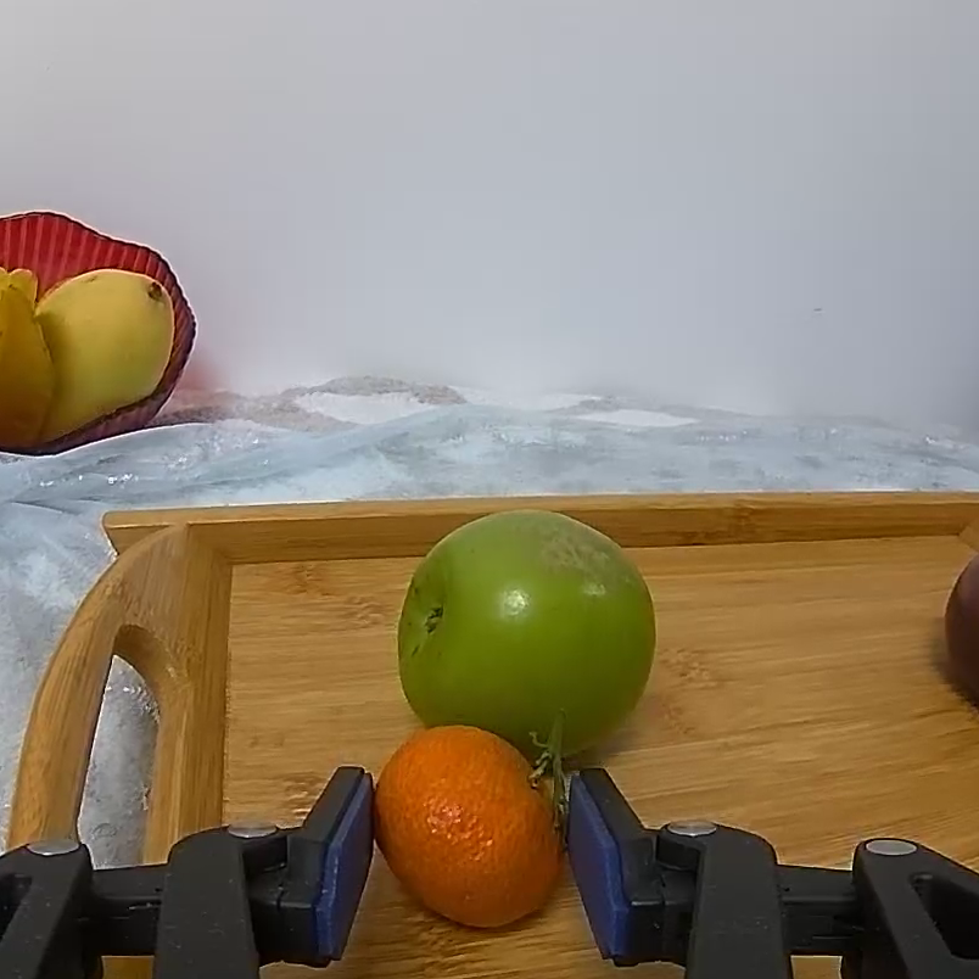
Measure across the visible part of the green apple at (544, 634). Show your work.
Real size ≈ 5.7 cm
Edges: (407, 591), (649, 668)
Size in the image = √((649 - 407)² + (668 - 591)²) = 254 px
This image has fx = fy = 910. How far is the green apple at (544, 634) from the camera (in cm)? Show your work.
Distance from the camera = focal length × real size / size in the image = 910 × 5.7 / 254 = 20.4 cm
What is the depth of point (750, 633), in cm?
28.0
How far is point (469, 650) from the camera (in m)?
0.189
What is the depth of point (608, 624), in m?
0.193
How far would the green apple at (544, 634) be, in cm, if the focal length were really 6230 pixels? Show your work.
Distance from the camera = focal length × real size / size in the image = 6230 × 5.7 / 254 = 139.8 cm
